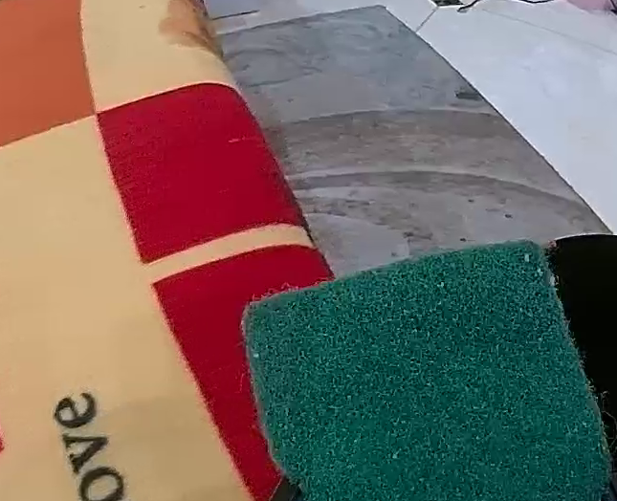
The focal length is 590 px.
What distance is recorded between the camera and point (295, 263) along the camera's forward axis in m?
0.245

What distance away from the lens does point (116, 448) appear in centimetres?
19.1

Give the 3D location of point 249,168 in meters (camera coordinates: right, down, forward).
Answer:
(-0.029, -0.039, 0.284)

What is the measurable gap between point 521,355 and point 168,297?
157 millimetres

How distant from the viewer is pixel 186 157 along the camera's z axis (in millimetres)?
288

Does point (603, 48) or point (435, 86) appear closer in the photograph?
point (435, 86)

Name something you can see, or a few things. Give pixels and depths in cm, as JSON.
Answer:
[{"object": "green-and-yellow scouring sponge", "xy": [435, 474], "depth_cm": 10.1}]

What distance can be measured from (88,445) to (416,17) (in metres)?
1.446

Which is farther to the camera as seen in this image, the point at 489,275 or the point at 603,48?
the point at 603,48

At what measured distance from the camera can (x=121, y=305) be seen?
0.755 feet

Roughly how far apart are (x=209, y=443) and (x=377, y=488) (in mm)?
104

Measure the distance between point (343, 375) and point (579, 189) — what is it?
3.353 ft

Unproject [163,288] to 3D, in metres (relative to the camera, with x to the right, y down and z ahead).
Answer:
(-0.059, 0.014, 0.235)

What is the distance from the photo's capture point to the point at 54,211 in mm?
268

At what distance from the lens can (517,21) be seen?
145.6 centimetres

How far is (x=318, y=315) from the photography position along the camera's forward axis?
0.383 feet

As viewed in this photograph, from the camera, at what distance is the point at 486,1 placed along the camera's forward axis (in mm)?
1530

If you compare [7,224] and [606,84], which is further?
[606,84]
